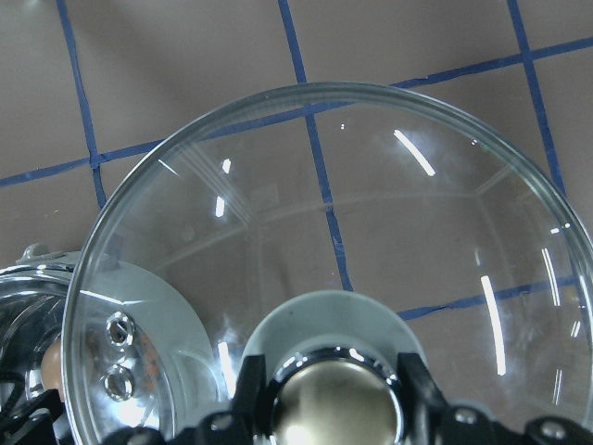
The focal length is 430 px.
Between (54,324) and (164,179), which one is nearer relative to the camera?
(164,179)

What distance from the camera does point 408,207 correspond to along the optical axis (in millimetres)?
450

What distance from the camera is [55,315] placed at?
42.6 centimetres

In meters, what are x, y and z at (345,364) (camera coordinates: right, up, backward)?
(0.014, -0.044, -0.132)

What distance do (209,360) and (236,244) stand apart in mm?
160

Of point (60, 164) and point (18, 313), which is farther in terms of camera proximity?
point (60, 164)

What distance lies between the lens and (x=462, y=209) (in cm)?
41.3

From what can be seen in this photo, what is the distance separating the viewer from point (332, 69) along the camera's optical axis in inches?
18.24

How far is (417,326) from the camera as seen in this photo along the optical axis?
451 mm

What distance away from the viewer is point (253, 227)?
1.473ft

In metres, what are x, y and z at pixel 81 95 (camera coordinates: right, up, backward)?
(-0.242, 0.142, -0.480)

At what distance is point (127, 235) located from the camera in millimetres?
217

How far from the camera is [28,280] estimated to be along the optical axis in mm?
351

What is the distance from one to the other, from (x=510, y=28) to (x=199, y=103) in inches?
13.36

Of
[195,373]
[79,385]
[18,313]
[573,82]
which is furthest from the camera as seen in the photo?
[573,82]

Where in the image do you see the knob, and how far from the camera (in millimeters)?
(338, 404), 130 millimeters

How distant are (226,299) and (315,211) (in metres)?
0.131

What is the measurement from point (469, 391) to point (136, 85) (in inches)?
18.52
